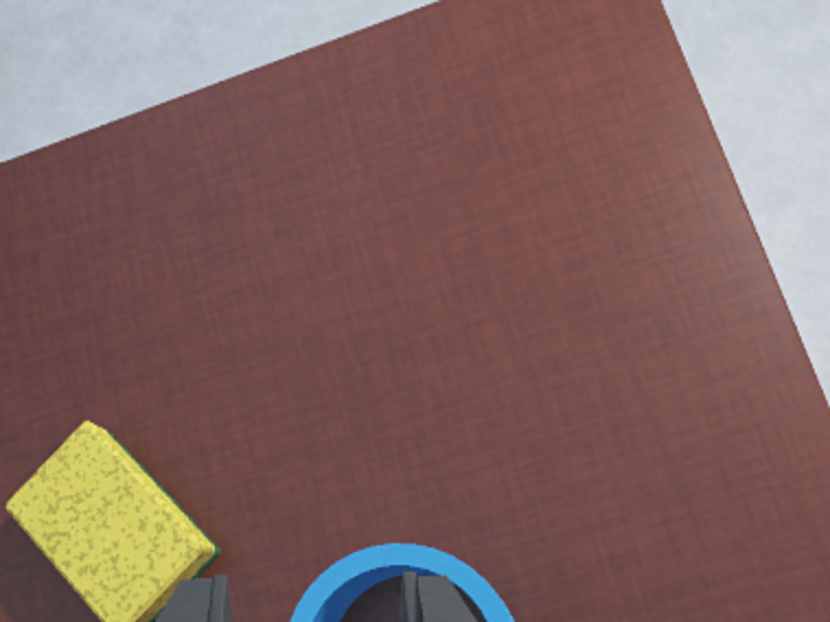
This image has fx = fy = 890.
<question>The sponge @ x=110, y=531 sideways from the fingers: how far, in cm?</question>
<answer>9 cm left</answer>
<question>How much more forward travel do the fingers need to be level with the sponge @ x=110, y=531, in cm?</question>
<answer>20 cm</answer>
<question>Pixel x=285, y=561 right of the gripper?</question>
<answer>no</answer>
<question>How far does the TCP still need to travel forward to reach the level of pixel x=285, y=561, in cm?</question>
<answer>19 cm</answer>
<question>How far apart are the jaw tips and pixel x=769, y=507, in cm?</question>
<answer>30 cm</answer>
